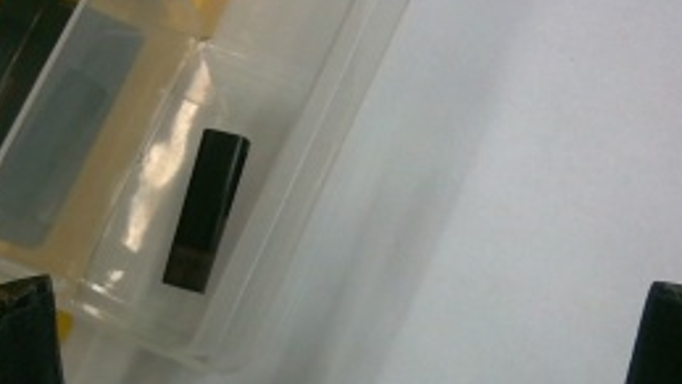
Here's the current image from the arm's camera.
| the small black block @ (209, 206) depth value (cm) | 21 |
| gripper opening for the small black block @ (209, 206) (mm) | 17 |
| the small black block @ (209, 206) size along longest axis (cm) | 6 |
